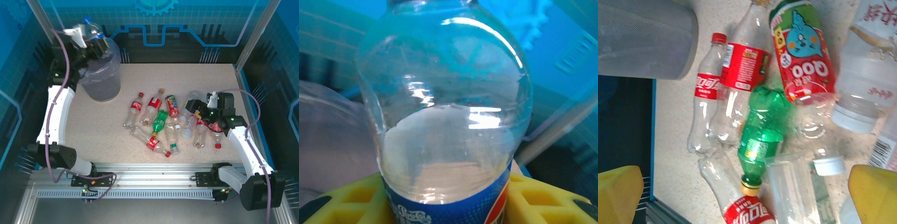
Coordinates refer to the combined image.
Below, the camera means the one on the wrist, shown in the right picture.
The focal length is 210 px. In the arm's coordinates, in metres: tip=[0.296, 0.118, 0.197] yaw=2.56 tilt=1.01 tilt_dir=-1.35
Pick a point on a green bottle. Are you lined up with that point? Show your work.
Green bottle: pixel (762, 123)
Going straight down, the gripper lands at: (865, 153)
Gap right in the image ≈ -0.120 m
Gap up in the image ≈ 0.032 m
Image right, in the arm's axes = (cos(yaw), sin(yaw)) = (cos(2.56), sin(2.56)) = (-0.836, 0.549)
Image up, in the arm's axes = (-sin(yaw), cos(yaw)) = (-0.549, -0.836)
Move = gap right × image right + gap up × image up = -0.120 × (-0.836, 0.549) + 0.032 × (-0.549, -0.836) = (0.083, -0.093) m
Goal = tip + move = (0.296, 0.118) + (0.083, -0.093) = (0.379, 0.025) m
Distance to move = √(0.083² + (-0.093)²) = 0.125 m
Lined up (within 0.02 m)? 0.125 ≥ 0.02, so no
